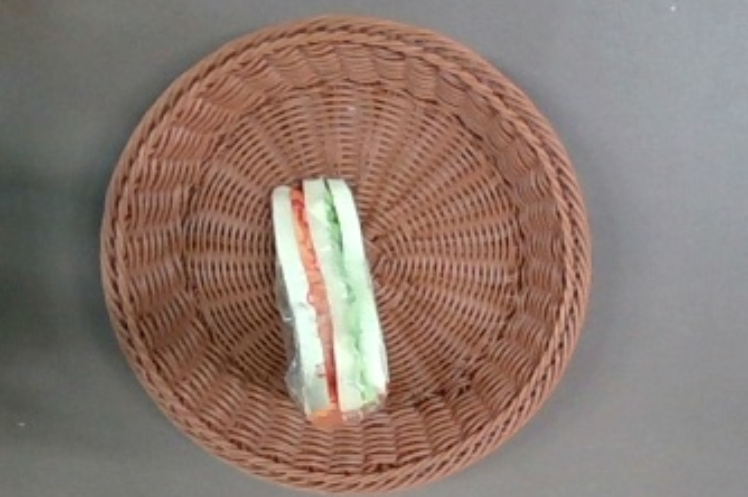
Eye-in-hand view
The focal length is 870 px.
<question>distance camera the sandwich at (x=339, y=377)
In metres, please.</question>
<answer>I'd say 0.492 m.</answer>
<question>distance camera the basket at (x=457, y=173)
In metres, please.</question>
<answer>I'd say 0.557 m.</answer>
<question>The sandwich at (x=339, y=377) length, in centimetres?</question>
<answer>It's about 14.7 cm long.</answer>
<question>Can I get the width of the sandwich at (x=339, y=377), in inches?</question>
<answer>2.0 in, roughly.</answer>
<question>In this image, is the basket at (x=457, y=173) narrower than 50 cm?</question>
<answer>yes</answer>
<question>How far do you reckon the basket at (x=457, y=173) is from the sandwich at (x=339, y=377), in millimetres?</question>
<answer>~152 mm</answer>
